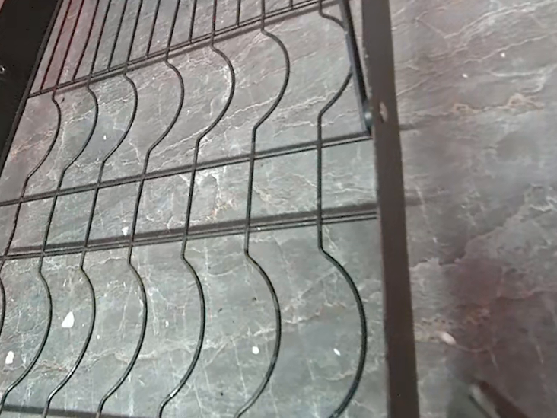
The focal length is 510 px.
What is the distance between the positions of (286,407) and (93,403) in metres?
0.107

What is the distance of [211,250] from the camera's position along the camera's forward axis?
278 millimetres

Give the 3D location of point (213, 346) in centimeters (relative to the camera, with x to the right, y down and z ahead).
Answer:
(-3.4, 6.0, 25.9)

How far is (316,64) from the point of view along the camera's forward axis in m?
0.295

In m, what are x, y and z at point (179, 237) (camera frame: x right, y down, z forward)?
(-0.057, 0.014, 0.288)

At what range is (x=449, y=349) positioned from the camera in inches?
8.74

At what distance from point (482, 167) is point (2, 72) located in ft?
1.066

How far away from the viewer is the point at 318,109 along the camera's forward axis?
0.283 m

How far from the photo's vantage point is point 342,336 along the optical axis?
238 millimetres

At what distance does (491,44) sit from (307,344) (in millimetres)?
158

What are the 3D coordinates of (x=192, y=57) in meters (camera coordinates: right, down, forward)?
(-0.059, -0.097, 0.337)

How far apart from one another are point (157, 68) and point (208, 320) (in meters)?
0.174

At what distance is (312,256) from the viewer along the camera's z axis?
10.06 inches

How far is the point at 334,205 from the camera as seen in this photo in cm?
26.0

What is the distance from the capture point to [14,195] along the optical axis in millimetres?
369

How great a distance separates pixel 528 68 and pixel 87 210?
0.256 metres

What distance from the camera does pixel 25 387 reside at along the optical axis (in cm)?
29.6
